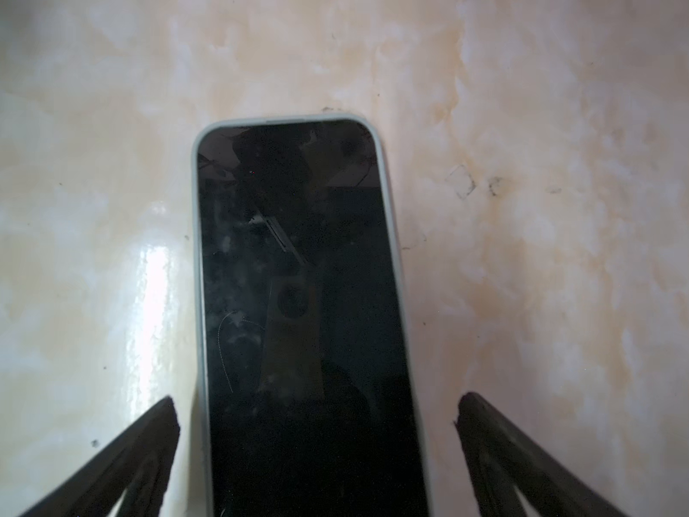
Comparing how far the phone at 296,269 and the tabletop at 565,224 are from the camera, the farther is the tabletop.
Looking at the spot at pixel 109,398 and the spot at pixel 585,132, the camera sits closer to the spot at pixel 109,398.
Of the spot at pixel 472,126 and the spot at pixel 285,150, the shallower in depth is the spot at pixel 285,150.
The spot at pixel 585,51 and the tabletop at 565,224 are 8.9 centimetres apart.
The spot at pixel 585,51 sits 15.7 centimetres from the camera.
Between the spot at pixel 613,57 and the spot at pixel 199,382, the lens is nearest to the spot at pixel 199,382.
Measured in 3D, the distance from the phone at 296,269 to the spot at pixel 285,150 is 4.3 centimetres.
